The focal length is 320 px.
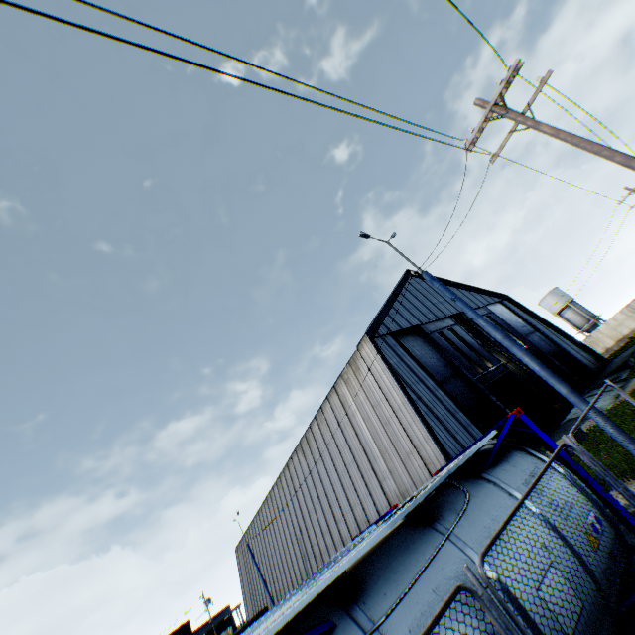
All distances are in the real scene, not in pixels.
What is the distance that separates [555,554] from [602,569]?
929 millimetres

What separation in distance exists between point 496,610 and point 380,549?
138cm

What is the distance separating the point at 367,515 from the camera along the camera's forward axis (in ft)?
68.3

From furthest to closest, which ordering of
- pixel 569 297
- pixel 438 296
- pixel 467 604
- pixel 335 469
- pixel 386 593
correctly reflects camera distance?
pixel 569 297, pixel 438 296, pixel 335 469, pixel 386 593, pixel 467 604

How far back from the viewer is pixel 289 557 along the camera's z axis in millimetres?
31688

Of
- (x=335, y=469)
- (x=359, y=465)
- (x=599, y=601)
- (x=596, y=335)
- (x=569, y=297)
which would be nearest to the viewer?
(x=599, y=601)

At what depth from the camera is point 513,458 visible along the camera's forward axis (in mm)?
5766

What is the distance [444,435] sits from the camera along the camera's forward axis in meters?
17.1

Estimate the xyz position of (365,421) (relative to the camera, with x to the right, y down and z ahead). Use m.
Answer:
(3.18, 6.86, 21.00)

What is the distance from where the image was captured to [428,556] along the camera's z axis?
4.00 metres

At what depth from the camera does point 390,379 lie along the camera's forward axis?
18922 millimetres

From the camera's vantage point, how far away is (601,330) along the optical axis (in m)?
46.3

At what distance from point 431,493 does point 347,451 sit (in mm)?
18737

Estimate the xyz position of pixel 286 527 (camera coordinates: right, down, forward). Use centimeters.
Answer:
(-318, 2138, 3234)

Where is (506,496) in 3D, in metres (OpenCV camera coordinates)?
(2.96, 2.80, 4.97)

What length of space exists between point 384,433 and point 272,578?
1147 inches

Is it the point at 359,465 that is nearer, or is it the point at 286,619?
the point at 286,619

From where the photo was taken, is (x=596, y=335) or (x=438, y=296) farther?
(x=596, y=335)

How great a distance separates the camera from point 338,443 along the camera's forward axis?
2381 cm

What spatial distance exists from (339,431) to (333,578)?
21.1m

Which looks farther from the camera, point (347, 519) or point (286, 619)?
point (347, 519)

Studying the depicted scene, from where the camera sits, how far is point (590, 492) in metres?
5.49

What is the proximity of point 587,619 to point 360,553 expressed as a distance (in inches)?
123
